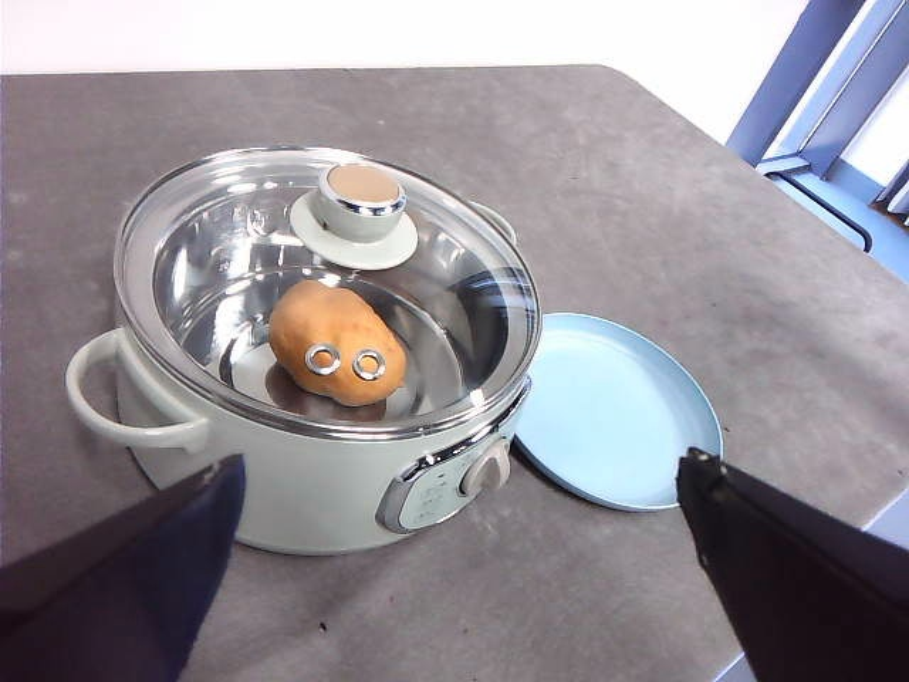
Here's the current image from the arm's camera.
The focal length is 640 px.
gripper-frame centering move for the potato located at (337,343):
Left: 3.0 in, down: 2.5 in.
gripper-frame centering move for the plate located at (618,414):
Right: 5.1 in, down: 7.0 in.
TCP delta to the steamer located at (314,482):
Left: 2.9 in, down: 4.1 in, forward: 6.2 in.
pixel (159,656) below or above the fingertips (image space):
Below.
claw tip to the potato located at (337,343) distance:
10.4 in.
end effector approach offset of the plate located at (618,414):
14.8 in.
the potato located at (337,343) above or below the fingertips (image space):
Above.
